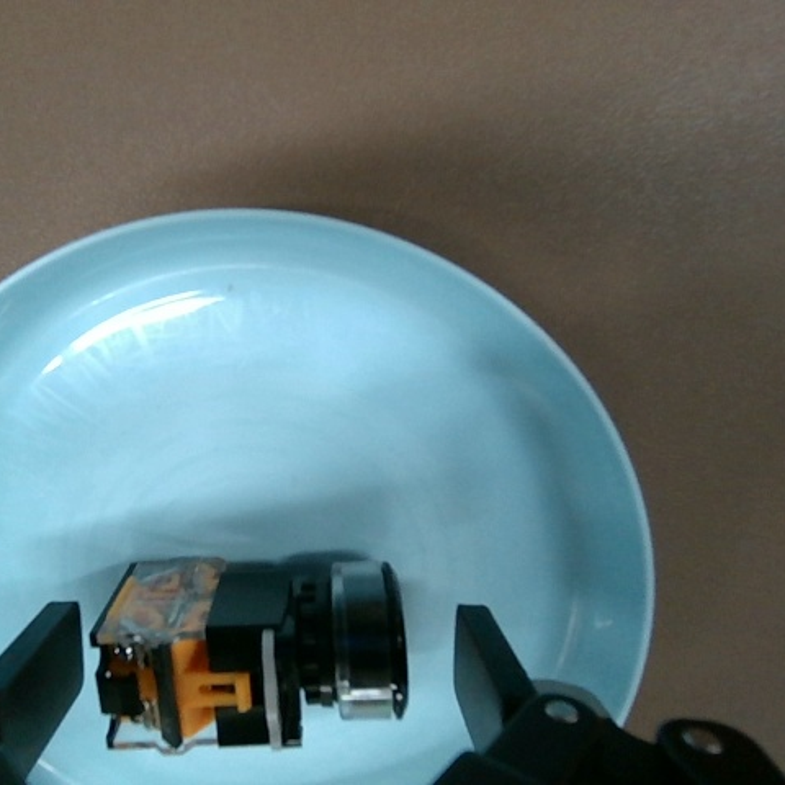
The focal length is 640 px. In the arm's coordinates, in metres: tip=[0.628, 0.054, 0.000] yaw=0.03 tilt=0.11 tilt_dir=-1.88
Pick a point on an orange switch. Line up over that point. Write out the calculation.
Orange switch: pixel (244, 654)
Where the gripper would land: (268, 639)
Gap right in the picture ≈ -0.002 m
Gap up in the picture ≈ 0.015 m, ignoring height (the point only appears below the landing spot because of the viewpoint)
Picture right, in the arm's axes = (cos(yaw), sin(yaw)) = (cos(0.03), sin(0.03)) = (1.000, 0.030)
Picture up, in the arm's axes = (-sin(yaw), cos(yaw)) = (-0.030, 1.000)
Move = gap right * picture right + gap up * picture up = -0.002 * (1.000, 0.030) + 0.015 * (-0.030, 1.000) = (-0.002, 0.015) m
Target = tip + move = (0.628, 0.054) + (-0.002, 0.015) = (0.626, 0.069) m
Distance to move = sqrt((-0.002)^2 + 0.015^2) = 0.015 m
Lined up to begin with (within 0.02 m)? 0.015 < 0.02, so yes
